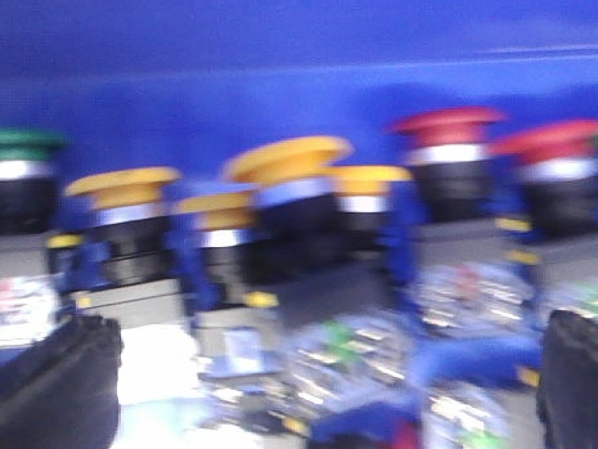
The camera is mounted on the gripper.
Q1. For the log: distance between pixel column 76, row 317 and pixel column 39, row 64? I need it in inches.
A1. approx 6.4 inches

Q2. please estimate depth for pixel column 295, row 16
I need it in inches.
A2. Roughly 7.7 inches.

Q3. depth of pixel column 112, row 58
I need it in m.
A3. Around 0.229 metres.

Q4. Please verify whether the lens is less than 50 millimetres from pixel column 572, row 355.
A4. No.

